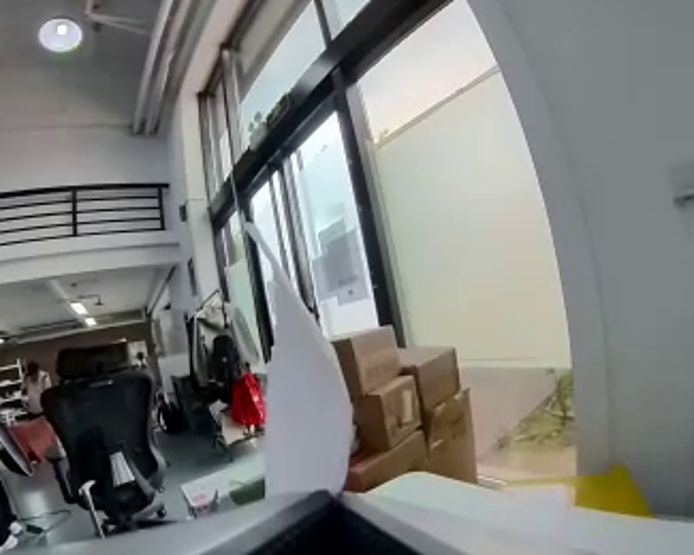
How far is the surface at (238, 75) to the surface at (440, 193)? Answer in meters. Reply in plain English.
As the crow flies, the surface at (238, 75) to the surface at (440, 193) is 3.09 meters.
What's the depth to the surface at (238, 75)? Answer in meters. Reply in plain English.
Looking through the camera, the surface at (238, 75) is about 3.32 meters away.
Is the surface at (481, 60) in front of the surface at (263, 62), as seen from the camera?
Yes
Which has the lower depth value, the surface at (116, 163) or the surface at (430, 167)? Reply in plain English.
Comparing the surface at (116, 163) and the surface at (430, 167), the smaller distance from the camera belongs to the surface at (430, 167).
